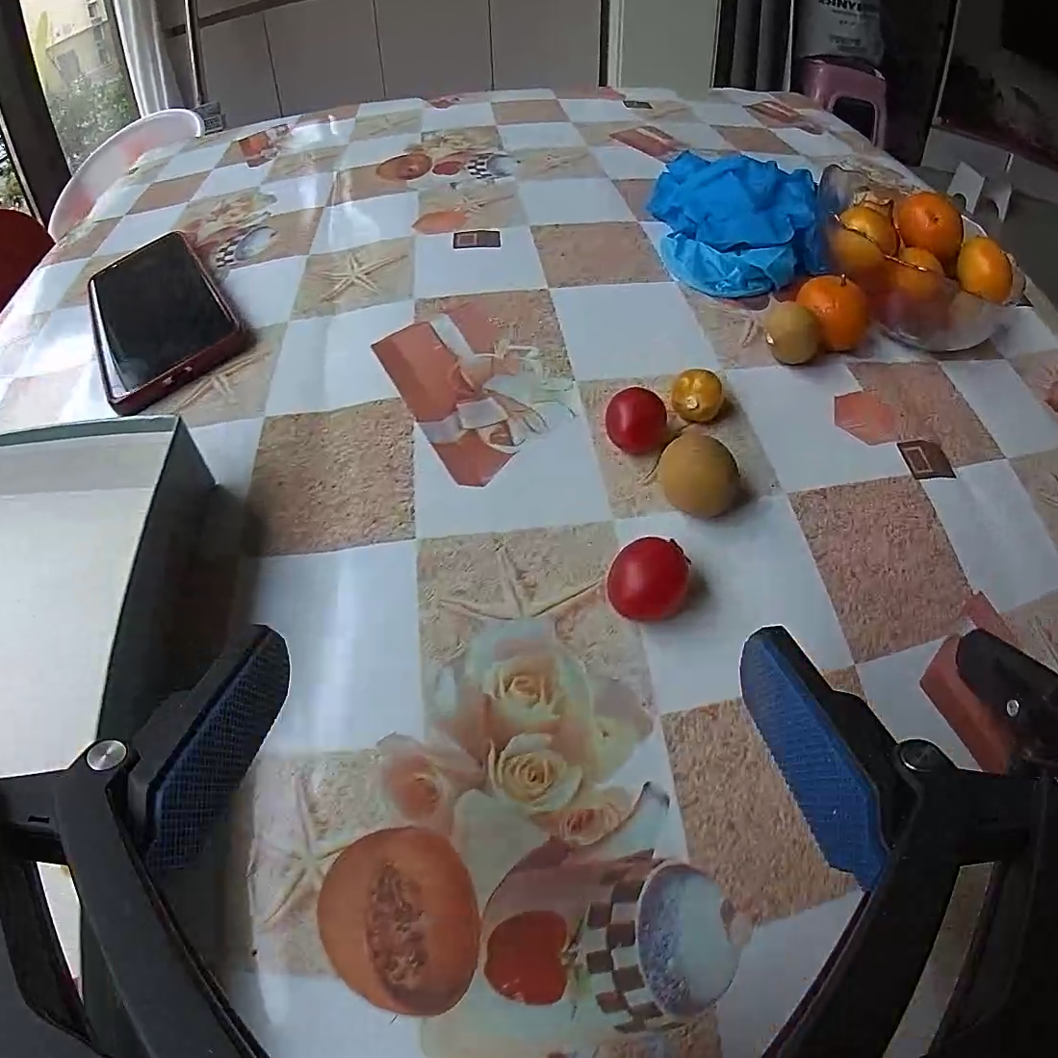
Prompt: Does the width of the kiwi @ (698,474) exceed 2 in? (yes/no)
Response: no

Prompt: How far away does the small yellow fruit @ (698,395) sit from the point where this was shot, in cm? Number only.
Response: 20.7

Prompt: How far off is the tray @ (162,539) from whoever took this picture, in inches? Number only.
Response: 6.2

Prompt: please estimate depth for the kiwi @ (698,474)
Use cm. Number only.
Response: 17.5

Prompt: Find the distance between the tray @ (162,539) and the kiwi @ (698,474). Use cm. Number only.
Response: 16.5

